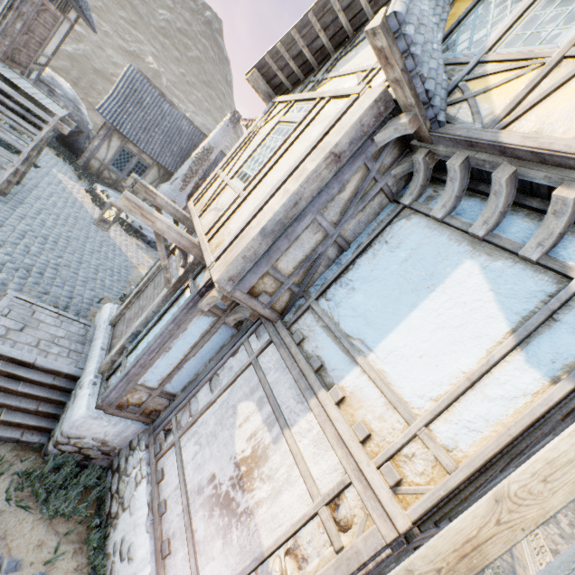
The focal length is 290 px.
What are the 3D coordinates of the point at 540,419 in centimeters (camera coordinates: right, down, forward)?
(184, 96, 210)

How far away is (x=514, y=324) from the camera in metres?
2.46

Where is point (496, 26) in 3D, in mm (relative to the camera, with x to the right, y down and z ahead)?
(2450, -3053, 3392)

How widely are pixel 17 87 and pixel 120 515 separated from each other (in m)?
10.5

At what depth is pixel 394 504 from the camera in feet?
7.78

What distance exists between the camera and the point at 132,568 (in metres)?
3.59

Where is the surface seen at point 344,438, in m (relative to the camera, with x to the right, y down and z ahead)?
(0.57, 1.49, 2.86)

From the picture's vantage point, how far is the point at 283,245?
3656 mm

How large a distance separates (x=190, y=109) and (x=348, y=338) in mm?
82157

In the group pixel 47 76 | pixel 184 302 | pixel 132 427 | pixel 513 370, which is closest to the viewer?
pixel 513 370

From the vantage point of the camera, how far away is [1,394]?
4.38 metres

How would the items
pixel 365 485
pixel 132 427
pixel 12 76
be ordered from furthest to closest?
pixel 12 76
pixel 132 427
pixel 365 485

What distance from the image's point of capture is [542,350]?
2273mm

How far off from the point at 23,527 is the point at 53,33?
1619cm

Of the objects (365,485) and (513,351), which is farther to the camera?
(365,485)

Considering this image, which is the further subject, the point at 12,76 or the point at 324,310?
the point at 12,76

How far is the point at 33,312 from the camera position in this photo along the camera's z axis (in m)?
5.48

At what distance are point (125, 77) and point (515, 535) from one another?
69.4 feet

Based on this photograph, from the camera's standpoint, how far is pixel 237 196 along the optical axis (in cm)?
461

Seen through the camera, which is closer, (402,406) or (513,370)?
(513,370)

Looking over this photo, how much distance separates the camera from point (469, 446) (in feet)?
7.48

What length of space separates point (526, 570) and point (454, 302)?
25.6m

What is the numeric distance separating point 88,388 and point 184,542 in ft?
9.24
